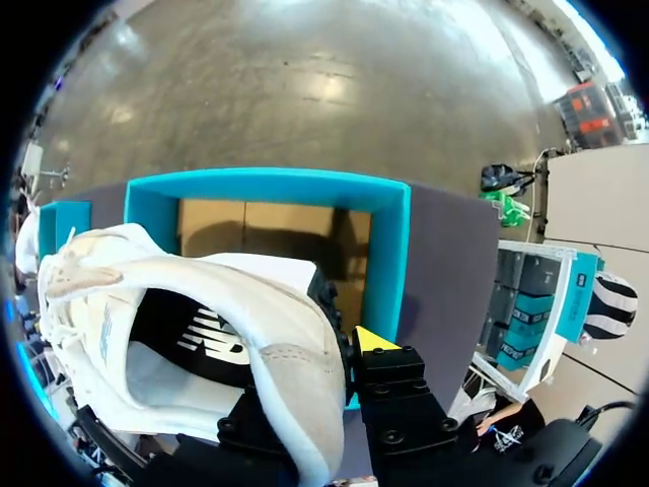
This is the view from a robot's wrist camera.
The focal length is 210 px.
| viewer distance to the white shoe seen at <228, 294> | 6.8 cm |
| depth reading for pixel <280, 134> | 104.8 cm |
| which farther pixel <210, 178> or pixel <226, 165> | pixel <226, 165> |
